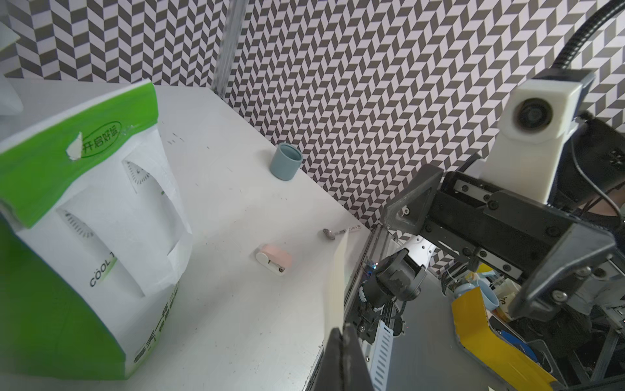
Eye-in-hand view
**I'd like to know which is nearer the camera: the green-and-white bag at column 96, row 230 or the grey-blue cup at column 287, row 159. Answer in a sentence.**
Checking the green-and-white bag at column 96, row 230 against the grey-blue cup at column 287, row 159, the one with less depth is the green-and-white bag.

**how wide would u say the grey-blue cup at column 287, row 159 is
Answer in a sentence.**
The width of the grey-blue cup at column 287, row 159 is 7.3 cm.

